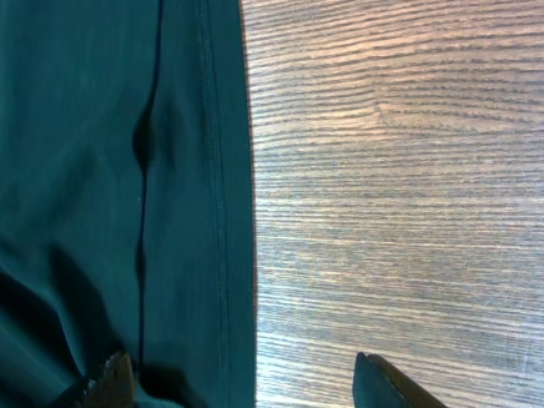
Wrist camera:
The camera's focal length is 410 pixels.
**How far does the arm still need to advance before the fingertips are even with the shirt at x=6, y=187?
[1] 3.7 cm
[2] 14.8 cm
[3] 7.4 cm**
2

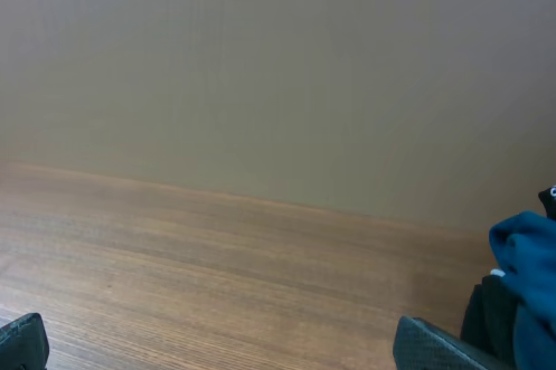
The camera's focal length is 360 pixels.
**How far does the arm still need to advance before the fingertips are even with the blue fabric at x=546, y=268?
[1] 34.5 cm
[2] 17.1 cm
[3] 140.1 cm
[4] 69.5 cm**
2

